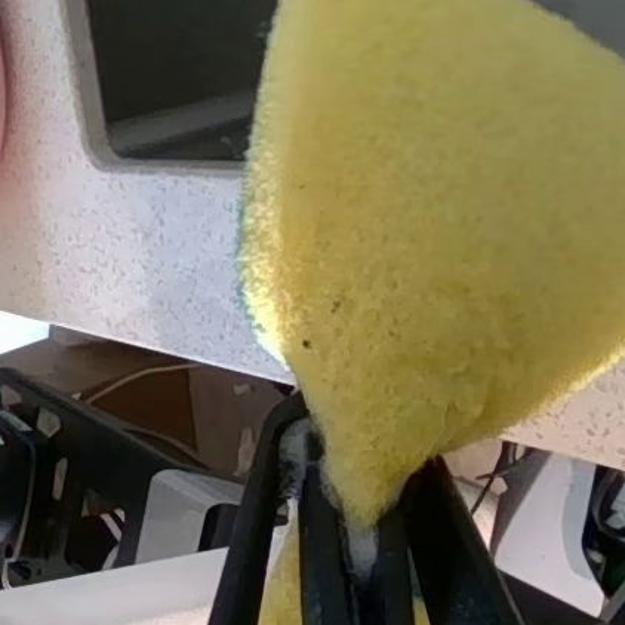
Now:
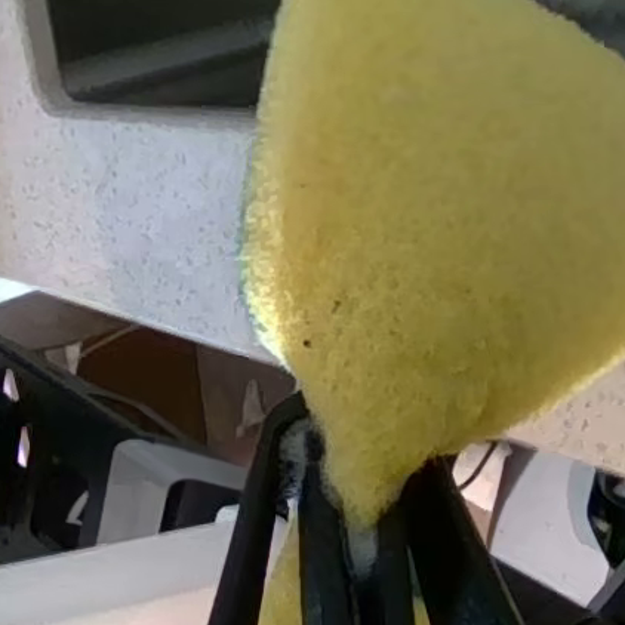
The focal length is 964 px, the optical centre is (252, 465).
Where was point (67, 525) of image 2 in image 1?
[99, 554]
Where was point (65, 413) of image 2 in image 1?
[100, 448]
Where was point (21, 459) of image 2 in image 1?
[56, 493]
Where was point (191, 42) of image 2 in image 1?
[223, 104]
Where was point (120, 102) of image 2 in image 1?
[168, 158]
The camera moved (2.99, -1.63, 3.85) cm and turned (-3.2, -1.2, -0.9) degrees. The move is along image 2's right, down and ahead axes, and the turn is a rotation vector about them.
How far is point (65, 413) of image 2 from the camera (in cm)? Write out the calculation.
Same point in image 1: (100, 448)
Lens distortion: small
Without the rotation = (100, 448) rotated by (3.2, 1.2, 0.9) degrees = (121, 392)
Parallax in x = 121 − 65 = 56 px
Pixels from centre = 121 − 252 = -131 px
Depth = (focal length × move right − pixels from centre × move ahead) / parallax = (964 × 2.99 − (-131) × 3.85) / 56 = (2882.36 − (-504.35)) / 56 = 3386.71 / 56 = 60.5 cm
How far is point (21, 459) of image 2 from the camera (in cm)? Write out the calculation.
Same point in image 1: (56, 493)
Lens distortion: small
Without the rotation = (56, 493) rotated by (3.2, 1.2, 0.9) degrees = (77, 436)
Parallax in x = 77 − 21 = 56 px
Pixels from centre = 77 − 252 = -175 px
Depth = (focal length × move right − pixels from centre × move ahead) / parallax = (964 × 2.99 − (-175) × 3.85) / 56 = (2882.36 − (-673.75)) / 56 = 3556.11 / 56 = 63.5 cm
